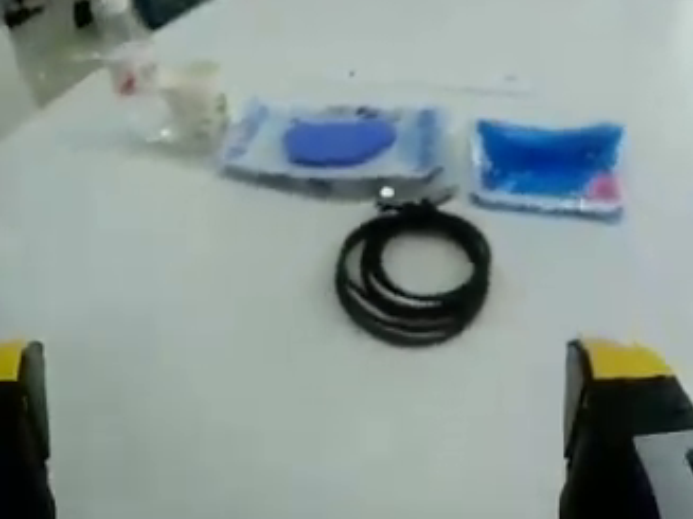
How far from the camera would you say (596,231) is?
30.7cm

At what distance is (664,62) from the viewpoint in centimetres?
47.5

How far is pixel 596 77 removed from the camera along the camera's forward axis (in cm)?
46.2

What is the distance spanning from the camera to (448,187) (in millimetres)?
334

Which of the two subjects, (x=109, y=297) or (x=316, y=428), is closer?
(x=316, y=428)

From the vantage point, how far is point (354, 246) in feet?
1.077

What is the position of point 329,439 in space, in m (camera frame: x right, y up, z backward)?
(-0.007, -0.100, -0.234)

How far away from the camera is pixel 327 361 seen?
269mm

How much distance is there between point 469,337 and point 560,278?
0.079 m

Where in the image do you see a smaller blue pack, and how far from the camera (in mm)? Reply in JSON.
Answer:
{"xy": [545, 166], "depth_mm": 342}

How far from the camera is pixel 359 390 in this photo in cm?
25.3

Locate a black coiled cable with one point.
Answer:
(412, 272)

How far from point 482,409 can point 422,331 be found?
6.0cm

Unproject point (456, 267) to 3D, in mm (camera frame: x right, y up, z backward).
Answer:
(76, -8, -306)

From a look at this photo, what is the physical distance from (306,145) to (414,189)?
0.396ft

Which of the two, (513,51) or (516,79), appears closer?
(516,79)

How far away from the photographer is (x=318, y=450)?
0.757 feet

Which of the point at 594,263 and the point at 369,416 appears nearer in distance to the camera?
the point at 369,416

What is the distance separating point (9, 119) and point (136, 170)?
182.7 cm
